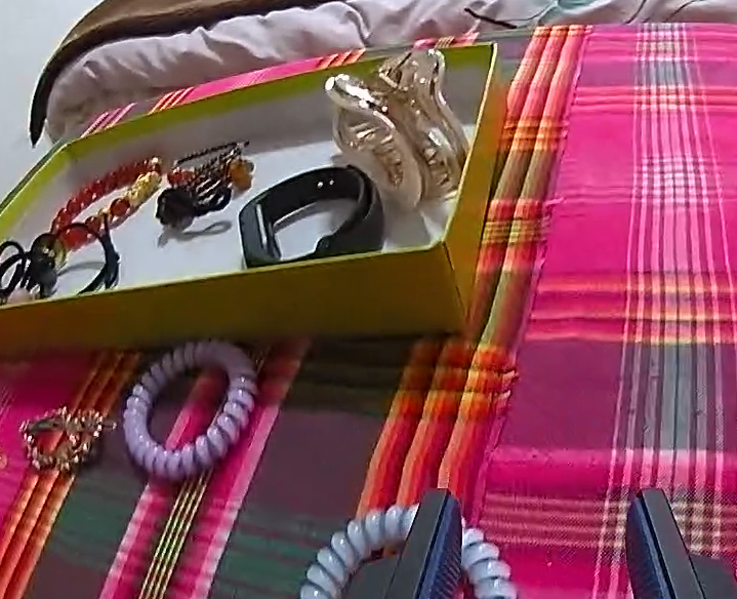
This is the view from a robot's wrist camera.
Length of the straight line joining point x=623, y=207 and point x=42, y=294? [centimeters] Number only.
27.4

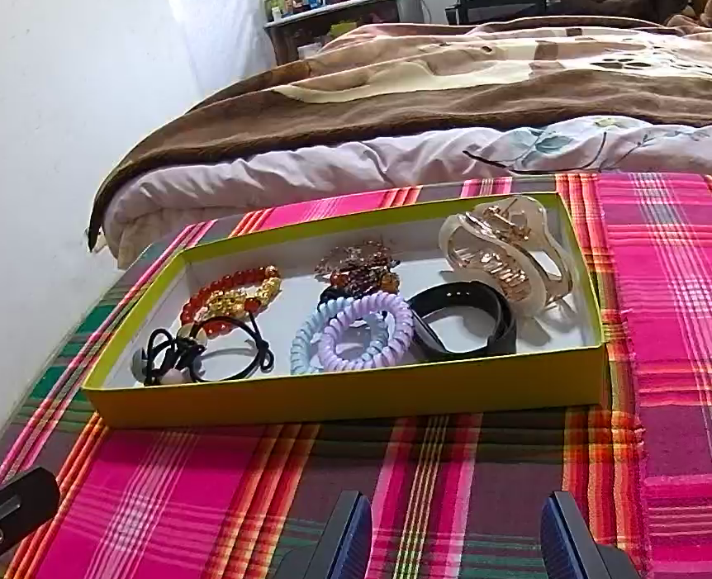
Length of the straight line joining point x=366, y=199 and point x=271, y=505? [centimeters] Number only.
29.7

